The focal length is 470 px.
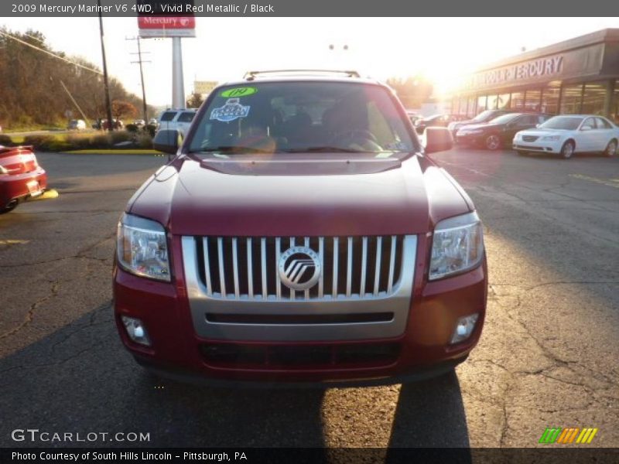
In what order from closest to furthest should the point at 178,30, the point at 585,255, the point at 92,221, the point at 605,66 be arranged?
the point at 585,255 → the point at 92,221 → the point at 605,66 → the point at 178,30

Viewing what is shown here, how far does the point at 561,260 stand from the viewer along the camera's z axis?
5.01 m

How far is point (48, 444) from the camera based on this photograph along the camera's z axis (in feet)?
7.41

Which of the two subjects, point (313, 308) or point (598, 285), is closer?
point (313, 308)

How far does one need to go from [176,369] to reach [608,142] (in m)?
20.0

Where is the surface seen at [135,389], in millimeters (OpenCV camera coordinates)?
(-987, 891, 2684)

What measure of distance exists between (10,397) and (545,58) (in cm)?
2900

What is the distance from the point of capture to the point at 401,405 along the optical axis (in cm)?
254

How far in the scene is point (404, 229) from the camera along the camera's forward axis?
2045mm

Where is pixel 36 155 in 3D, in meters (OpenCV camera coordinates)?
(-10.93, -3.09, 19.02)

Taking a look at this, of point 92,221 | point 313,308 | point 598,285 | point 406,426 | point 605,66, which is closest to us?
point 313,308

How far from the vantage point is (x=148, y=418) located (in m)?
2.42

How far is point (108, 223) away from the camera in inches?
267

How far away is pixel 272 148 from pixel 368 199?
50.9 inches

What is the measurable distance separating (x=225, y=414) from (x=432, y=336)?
3.80 feet

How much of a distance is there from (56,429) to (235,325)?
1.16m

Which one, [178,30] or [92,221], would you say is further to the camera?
[178,30]

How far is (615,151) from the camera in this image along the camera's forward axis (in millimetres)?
18469

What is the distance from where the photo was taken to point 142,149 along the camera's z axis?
20500 mm

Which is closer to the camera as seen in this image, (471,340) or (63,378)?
(471,340)

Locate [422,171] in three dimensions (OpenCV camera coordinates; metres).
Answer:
(0.65, -0.35, 2.72)

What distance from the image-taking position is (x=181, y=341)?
208 cm

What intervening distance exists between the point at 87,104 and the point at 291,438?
7187cm
